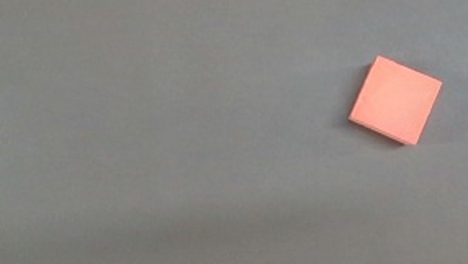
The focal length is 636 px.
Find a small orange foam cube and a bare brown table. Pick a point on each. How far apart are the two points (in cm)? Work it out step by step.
Small orange foam cube: at (396, 100), depth ≈ 55.4 cm
Bare brown table: at (110, 79), depth ≈ 61.9 cm
Offset in the image plane ≈ 27.2 cm
Depth offset = 61.9 - 55.4 = 6.5 cm
Total distance = √(offset in the image plane² + depth offset²) = √(27.2² + 6.5²) = 28.0 cm
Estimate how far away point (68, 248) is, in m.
0.623
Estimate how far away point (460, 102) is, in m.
0.610
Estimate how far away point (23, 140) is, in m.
0.623
